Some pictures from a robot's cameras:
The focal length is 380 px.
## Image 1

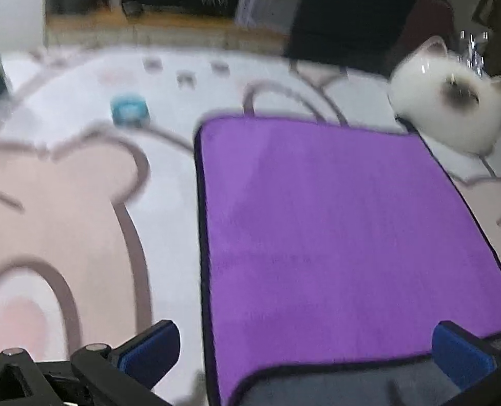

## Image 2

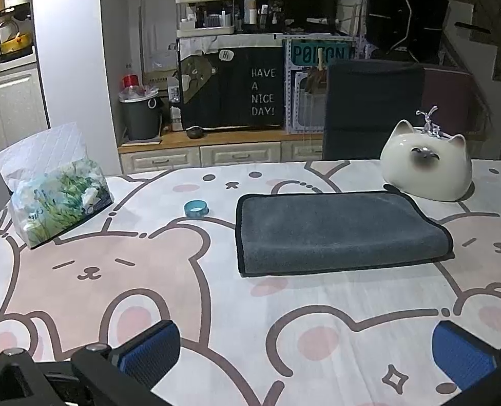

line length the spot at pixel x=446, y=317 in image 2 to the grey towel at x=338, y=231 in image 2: 0.194 metres.
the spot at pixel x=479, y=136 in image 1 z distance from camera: 0.448 metres.
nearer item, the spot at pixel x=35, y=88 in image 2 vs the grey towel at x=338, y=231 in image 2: The grey towel at x=338, y=231 in image 2.
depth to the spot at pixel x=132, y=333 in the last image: 0.410 metres.
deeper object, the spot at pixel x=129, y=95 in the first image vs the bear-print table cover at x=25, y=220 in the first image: The spot at pixel x=129, y=95 in the first image.
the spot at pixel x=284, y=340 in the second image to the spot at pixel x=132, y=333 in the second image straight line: 0.176 metres.
